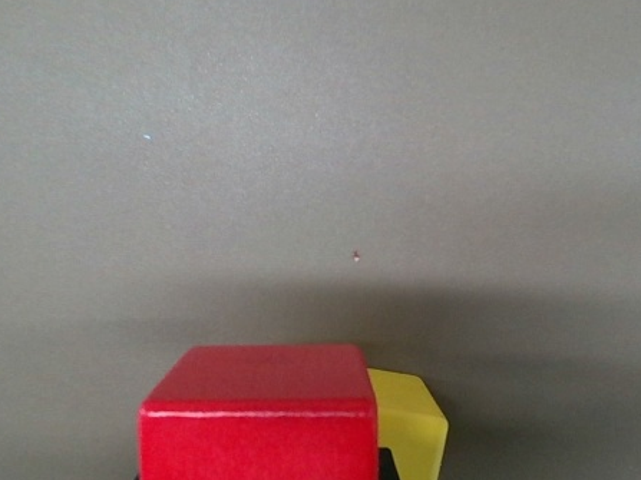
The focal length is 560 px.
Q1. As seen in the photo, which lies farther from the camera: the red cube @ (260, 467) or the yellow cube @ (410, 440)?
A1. The yellow cube

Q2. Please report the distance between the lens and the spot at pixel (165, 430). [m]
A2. 0.114 metres

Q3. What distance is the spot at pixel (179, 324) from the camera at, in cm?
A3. 22.6 centimetres

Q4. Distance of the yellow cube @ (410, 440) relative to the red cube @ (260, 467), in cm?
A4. 8.1 centimetres

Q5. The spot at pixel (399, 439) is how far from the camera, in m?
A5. 0.180 metres

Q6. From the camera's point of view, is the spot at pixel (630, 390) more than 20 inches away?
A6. No

